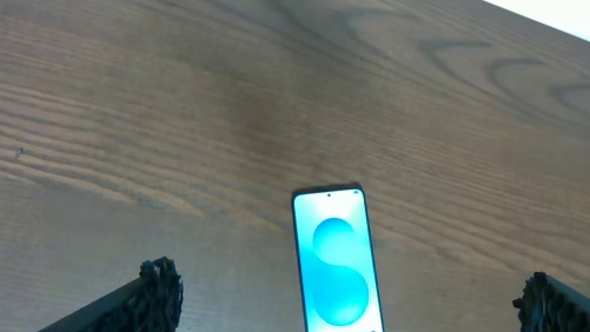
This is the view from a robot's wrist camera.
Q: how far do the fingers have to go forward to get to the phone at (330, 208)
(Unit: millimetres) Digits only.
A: 250
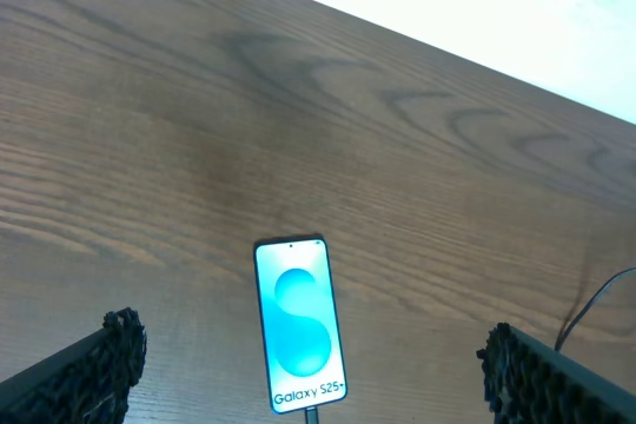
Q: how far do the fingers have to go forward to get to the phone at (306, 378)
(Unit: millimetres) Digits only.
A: 183
